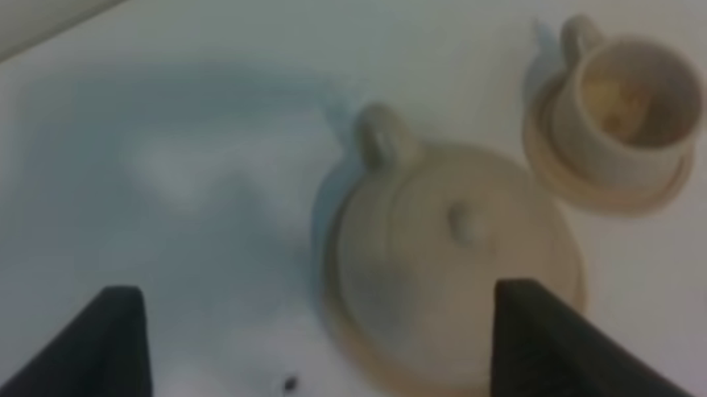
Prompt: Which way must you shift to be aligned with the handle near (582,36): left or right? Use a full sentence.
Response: With respect to the fingers, the handle near (582,36) is located on the right.

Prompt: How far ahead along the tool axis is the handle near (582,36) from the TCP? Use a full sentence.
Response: Counting only the direction the gripper points, the handle near (582,36) is ahead of the jaw tips by 0.252 m.

